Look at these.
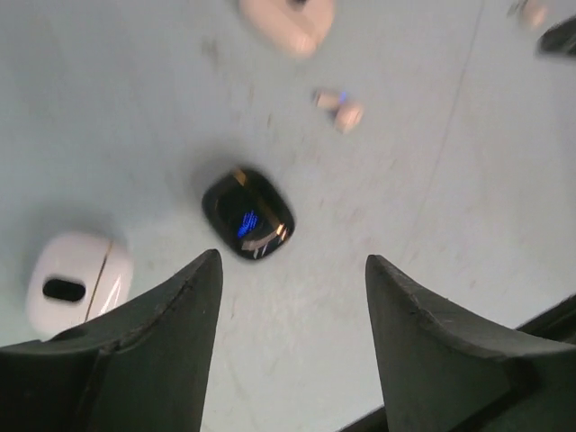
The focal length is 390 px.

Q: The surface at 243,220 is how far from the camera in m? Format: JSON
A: {"answer_m": 0.216}
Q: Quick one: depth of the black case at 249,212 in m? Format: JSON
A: {"answer_m": 0.217}
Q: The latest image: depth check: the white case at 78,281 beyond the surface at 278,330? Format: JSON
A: {"answer": false}
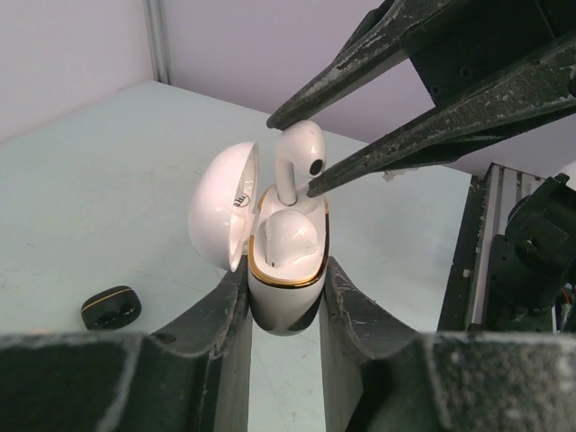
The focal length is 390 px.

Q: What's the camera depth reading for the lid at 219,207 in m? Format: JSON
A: {"answer_m": 0.099}
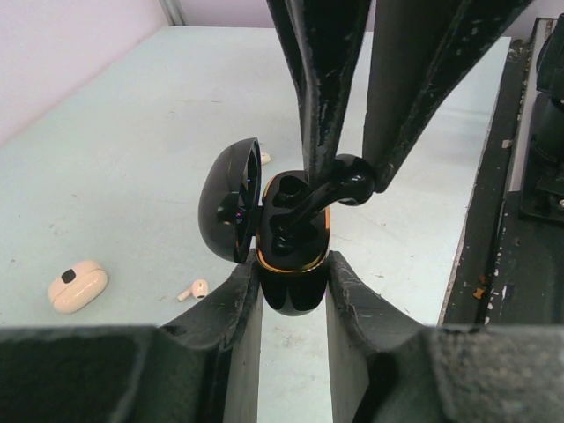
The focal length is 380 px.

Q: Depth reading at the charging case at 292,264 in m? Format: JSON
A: {"answer_m": 0.111}
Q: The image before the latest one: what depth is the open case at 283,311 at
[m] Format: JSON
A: {"answer_m": 0.105}
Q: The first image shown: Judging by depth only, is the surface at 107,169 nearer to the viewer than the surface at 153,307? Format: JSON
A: {"answer": false}
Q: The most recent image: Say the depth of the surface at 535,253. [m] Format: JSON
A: {"answer_m": 0.312}
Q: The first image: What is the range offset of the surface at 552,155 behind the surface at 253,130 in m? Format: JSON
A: {"answer_m": 0.082}
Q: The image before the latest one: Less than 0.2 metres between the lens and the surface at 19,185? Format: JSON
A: {"answer": false}
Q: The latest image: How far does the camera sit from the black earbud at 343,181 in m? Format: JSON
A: {"answer_m": 0.107}
